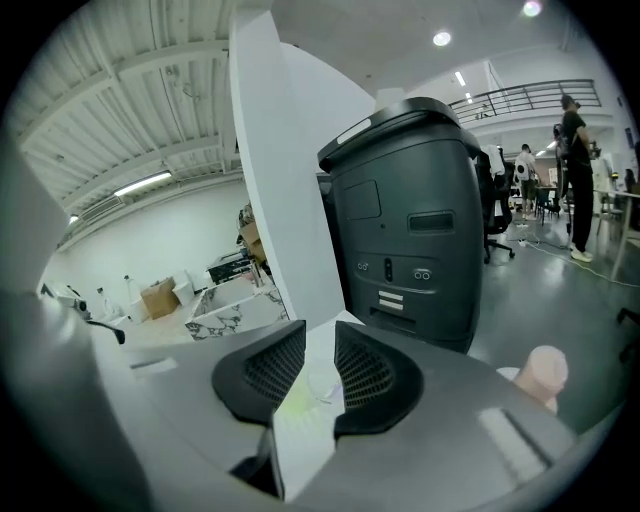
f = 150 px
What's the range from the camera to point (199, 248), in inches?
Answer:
126.6 in
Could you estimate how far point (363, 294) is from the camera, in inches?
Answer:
25.1 in
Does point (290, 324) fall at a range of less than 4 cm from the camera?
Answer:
no
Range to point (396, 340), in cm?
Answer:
6.7 cm
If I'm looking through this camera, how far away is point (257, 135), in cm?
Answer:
43.2 cm
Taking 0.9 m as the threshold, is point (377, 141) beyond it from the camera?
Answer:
no
